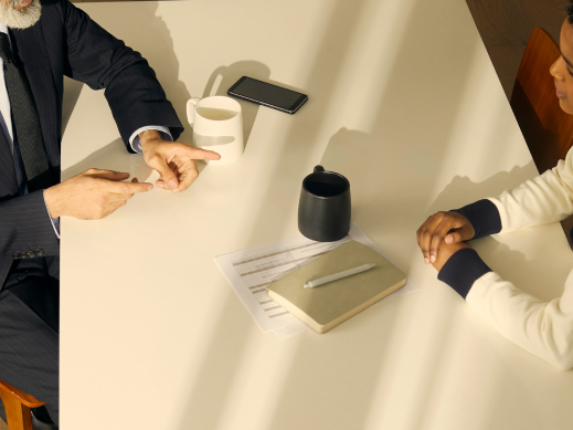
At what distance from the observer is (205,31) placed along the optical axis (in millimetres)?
2143

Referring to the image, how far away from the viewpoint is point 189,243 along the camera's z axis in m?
1.61

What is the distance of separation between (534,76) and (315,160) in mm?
627

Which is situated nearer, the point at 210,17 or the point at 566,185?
the point at 566,185

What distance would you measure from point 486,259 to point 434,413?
0.39 metres

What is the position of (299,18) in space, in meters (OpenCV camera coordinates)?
(0.03, -0.49, 2.20)

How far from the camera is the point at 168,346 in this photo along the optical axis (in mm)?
1423

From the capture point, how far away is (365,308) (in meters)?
1.50

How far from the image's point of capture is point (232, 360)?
1.40 m

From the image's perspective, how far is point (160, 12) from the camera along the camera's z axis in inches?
86.7

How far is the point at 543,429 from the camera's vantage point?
131 cm

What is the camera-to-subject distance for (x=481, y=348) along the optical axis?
1.43 meters

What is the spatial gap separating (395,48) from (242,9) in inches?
15.9

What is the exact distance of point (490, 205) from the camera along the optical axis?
1.65m

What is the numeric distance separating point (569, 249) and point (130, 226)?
2.71ft

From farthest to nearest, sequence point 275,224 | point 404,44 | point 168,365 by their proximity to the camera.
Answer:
point 404,44 > point 275,224 > point 168,365

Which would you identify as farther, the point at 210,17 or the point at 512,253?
the point at 210,17

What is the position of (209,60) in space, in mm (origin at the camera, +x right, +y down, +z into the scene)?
(-178, -357, 2058)

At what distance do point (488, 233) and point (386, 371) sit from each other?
1.32 feet

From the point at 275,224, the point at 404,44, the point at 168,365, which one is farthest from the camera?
the point at 404,44

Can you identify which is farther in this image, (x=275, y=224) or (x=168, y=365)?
(x=275, y=224)

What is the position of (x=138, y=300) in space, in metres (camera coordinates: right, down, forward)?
(-0.25, 0.14, 1.50)

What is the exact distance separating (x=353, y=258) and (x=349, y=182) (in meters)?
0.18
